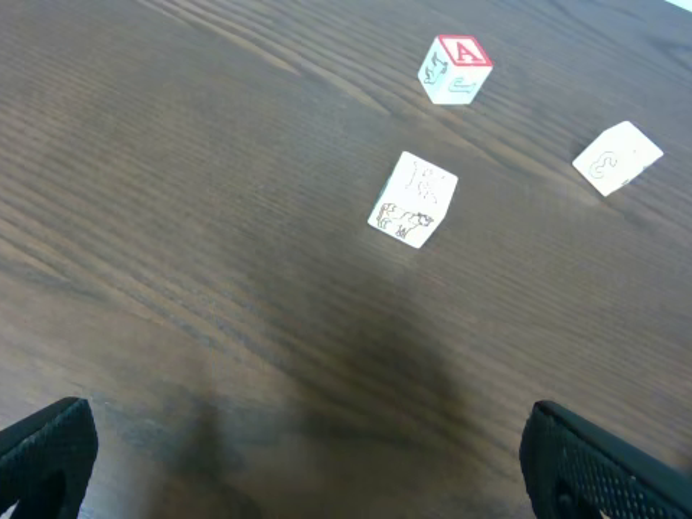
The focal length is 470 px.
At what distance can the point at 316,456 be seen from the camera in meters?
0.18

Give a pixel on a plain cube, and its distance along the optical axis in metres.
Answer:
(413, 201), 0.222 metres

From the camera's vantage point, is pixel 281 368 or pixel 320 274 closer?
pixel 281 368

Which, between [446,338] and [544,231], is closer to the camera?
[446,338]

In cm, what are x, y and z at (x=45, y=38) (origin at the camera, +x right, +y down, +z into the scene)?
(-16.8, -12.4, 24.5)

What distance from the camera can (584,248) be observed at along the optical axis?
28.3cm

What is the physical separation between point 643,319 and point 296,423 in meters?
0.20

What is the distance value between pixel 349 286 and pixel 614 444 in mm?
151

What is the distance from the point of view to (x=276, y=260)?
21.7 centimetres

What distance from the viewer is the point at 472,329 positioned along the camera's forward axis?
0.23 meters

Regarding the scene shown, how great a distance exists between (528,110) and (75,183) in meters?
0.29

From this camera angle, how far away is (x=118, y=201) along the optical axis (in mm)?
208

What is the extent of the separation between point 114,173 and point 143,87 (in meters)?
0.06

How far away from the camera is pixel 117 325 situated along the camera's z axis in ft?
0.59

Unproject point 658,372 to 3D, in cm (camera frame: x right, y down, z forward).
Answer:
(15.8, 5.8, 25.1)

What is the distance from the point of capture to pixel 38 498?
0.251 ft

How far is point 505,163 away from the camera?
0.987 ft

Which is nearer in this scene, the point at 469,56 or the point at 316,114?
the point at 316,114
